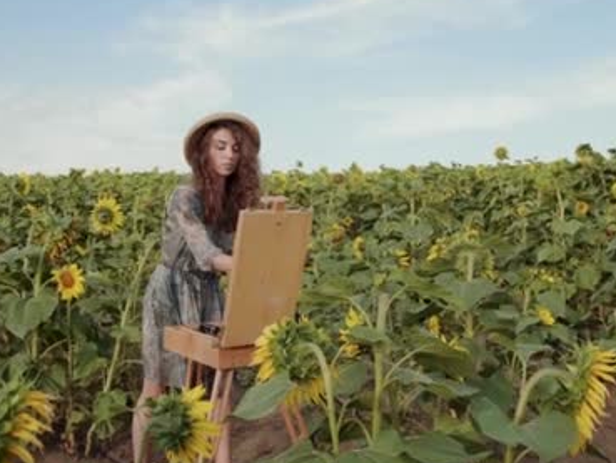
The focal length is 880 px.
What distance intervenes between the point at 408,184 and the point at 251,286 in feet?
15.7

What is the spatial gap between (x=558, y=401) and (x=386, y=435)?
0.38 metres

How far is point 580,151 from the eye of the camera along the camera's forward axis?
6112mm

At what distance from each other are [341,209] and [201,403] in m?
5.63

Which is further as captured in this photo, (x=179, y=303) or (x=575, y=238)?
(x=575, y=238)

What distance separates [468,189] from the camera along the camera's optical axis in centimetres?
768

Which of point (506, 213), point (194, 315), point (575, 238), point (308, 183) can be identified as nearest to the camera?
point (194, 315)

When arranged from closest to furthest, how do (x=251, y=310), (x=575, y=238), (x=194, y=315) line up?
(x=251, y=310) < (x=194, y=315) < (x=575, y=238)

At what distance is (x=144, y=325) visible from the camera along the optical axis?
378cm

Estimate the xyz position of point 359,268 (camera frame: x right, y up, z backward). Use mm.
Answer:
(263, -186, -4481)

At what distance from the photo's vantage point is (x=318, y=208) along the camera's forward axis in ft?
25.9

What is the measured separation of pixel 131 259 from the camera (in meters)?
5.47

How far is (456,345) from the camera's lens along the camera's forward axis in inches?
89.2

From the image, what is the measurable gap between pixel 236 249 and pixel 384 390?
3.96 feet

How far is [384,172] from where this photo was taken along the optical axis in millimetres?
9558

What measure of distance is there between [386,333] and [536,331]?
57.2 inches

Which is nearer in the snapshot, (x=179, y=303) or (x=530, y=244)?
(x=179, y=303)

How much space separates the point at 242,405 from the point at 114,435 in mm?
2896

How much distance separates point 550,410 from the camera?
1.72m

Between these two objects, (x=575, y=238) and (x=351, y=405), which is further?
(x=575, y=238)

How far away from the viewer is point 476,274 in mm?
3754

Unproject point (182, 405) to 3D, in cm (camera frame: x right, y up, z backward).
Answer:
(-27, -37, -191)

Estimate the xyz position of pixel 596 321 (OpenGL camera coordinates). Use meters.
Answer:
(1.74, -0.54, -5.26)
